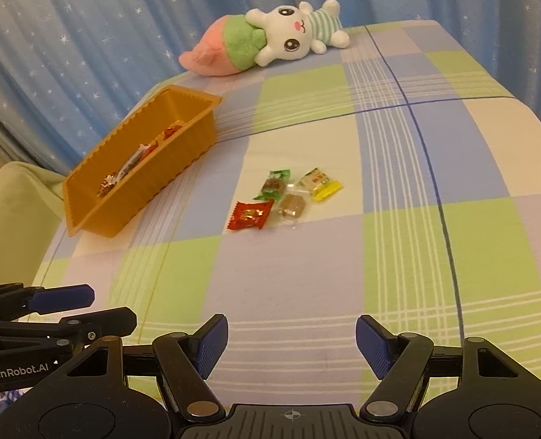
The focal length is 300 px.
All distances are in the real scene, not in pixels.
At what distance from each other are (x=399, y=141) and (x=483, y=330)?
0.222 m

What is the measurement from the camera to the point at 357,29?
1.939 ft

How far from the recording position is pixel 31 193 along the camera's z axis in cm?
107.5

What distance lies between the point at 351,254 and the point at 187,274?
16.5 centimetres

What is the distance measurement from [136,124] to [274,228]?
36.9cm

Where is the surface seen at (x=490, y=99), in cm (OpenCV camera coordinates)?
(28.5, -16.9, 30.6)

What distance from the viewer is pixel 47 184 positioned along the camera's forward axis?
1.148 metres

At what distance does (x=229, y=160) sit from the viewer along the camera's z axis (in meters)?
0.401

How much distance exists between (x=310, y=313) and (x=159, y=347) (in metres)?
0.165

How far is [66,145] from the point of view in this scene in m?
1.121

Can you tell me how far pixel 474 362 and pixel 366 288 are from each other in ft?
0.543

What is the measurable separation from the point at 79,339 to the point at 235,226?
198mm

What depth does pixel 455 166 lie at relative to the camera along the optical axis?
265 millimetres

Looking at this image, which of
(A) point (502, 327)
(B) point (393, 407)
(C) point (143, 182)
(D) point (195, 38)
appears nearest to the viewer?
(B) point (393, 407)

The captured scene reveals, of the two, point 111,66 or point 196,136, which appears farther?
point 111,66

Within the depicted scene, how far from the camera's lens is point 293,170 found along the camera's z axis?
342mm

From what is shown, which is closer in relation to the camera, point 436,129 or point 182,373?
point 182,373

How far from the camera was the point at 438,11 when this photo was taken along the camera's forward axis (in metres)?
0.570

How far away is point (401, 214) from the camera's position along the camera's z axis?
0.256 m

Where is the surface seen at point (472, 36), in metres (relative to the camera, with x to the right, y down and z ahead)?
(0.552, -0.542, 0.611)

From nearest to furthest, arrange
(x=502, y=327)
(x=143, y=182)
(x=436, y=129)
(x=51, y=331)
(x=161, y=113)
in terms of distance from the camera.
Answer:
(x=51, y=331) < (x=502, y=327) < (x=436, y=129) < (x=143, y=182) < (x=161, y=113)

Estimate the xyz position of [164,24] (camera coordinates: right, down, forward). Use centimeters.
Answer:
(-31.1, -56.6, 71.4)

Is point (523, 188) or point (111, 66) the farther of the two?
point (111, 66)
